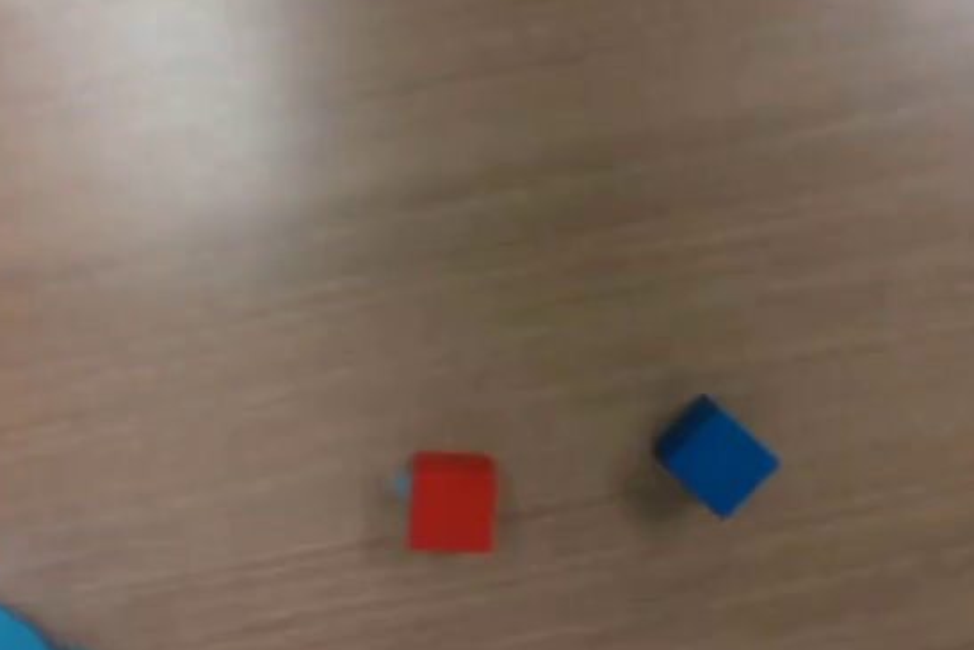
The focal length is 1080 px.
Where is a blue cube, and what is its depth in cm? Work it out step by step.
Location: (722, 463)
Edges: (676, 421), (751, 492)
Apparent size = sqrt((751 - 676)^2 + (492 - 421)^2) = 103 px
Actual size: about 3.2 cm
Distance = focal length * actual size / apparent size = 1080 * 3.2 / 103 = 33.6 cm
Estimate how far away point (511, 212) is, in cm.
35.5
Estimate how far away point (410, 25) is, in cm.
35.0
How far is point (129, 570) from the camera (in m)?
0.363
